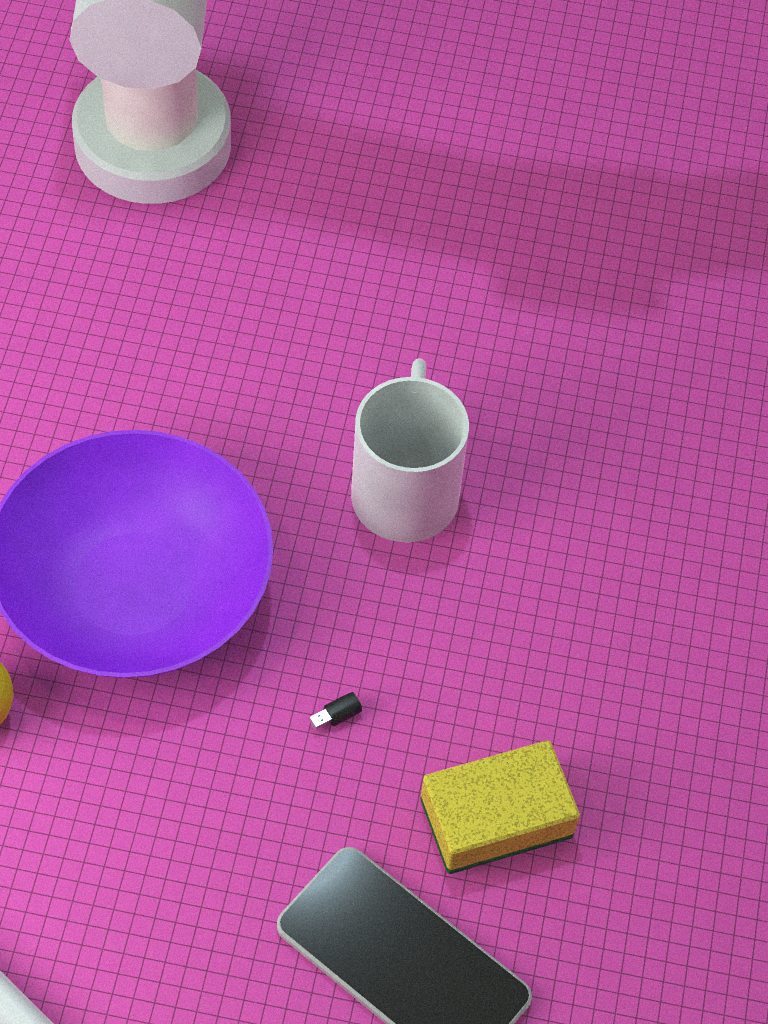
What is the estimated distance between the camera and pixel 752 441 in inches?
62.55

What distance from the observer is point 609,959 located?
1382 millimetres

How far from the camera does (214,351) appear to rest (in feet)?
5.279

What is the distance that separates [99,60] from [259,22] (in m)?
0.255

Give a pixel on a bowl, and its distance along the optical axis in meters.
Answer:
(131, 553), 1.514 meters

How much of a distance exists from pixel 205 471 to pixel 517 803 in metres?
0.317

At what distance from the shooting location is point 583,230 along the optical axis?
1682 mm

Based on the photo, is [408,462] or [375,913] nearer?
[375,913]

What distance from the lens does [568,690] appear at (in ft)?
4.851

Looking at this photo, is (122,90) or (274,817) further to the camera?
(122,90)

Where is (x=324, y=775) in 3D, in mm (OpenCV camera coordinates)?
(-39, 171, 1439)

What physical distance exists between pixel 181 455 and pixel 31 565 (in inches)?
4.96

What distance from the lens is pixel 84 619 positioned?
1485 mm

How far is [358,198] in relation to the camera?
168.9cm

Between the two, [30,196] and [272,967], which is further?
[30,196]

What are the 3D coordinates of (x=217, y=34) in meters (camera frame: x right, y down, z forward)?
(-0.133, -0.380, 1.769)

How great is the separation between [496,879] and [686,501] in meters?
0.318

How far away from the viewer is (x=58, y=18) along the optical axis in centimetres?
177.1

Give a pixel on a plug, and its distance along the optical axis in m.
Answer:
(337, 711), 1.448 m
